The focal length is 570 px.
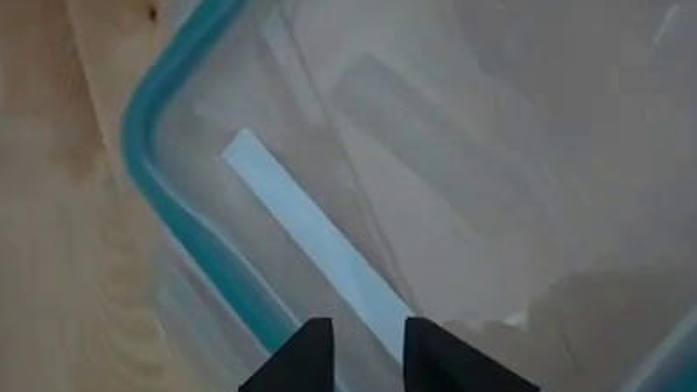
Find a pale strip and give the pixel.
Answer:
(309, 251)

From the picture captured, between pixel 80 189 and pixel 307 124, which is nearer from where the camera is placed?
pixel 307 124

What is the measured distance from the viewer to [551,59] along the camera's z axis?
0.528 ft

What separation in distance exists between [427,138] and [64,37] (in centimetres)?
16.6

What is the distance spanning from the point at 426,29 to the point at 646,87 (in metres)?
0.062

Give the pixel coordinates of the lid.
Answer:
(142, 135)

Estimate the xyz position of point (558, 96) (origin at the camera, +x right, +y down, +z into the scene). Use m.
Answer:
(0.055, -0.026, 0.158)

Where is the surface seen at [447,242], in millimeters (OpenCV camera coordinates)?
(27, 13, 161)

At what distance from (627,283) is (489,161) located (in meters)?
0.047

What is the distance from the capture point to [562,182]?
153mm

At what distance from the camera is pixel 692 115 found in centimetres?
14.6

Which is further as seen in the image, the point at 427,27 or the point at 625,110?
the point at 427,27

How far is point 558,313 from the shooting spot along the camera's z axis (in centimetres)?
14.7

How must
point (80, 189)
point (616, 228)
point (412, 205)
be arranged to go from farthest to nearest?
point (80, 189)
point (412, 205)
point (616, 228)

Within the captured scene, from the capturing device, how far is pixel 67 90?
0.761ft

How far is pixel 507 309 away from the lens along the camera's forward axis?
15.2 centimetres

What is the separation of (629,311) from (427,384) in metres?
0.078

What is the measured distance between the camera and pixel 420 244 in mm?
164

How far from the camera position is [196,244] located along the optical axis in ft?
0.633
